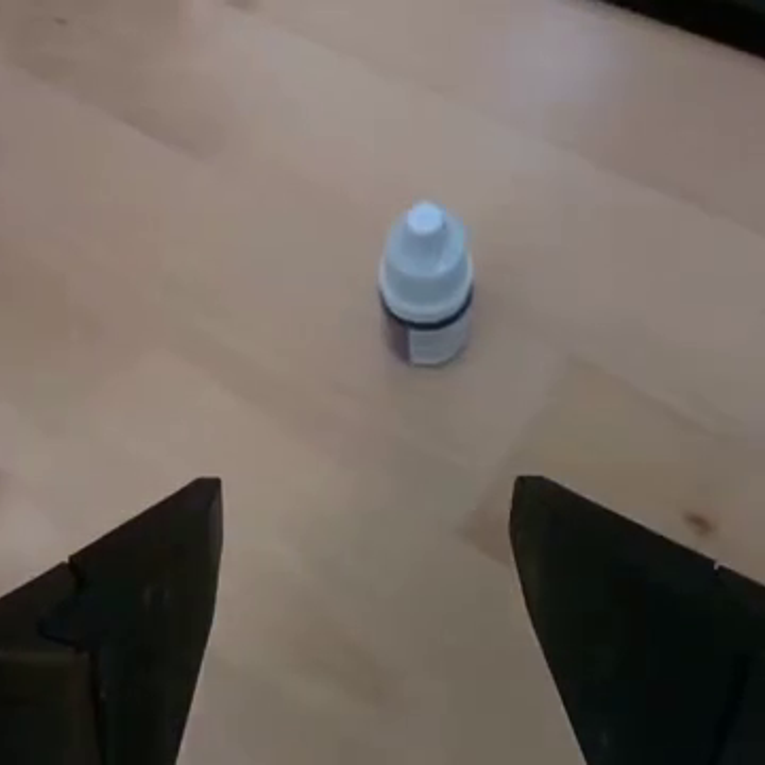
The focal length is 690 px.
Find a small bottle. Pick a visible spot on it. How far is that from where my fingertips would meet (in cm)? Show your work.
Where the fingertips would meet: at (376, 509), depth ≈ 11.0 cm
Small bottle: at (426, 262), depth ≈ 12.2 cm
Ahead = object depth - fingertip depth = 12.2 - 11.0 = 1.2 cm
Right of the fingertips ≈ 1.0 cm
Down from the fingertips ≈ -4.2 cm
Total distance = √(ahead² + right² + down²) = √(1.2² + 1.0² + (-4.2)²) = 4.5 cm
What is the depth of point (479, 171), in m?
0.17
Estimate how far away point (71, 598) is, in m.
0.07
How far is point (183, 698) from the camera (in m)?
0.08
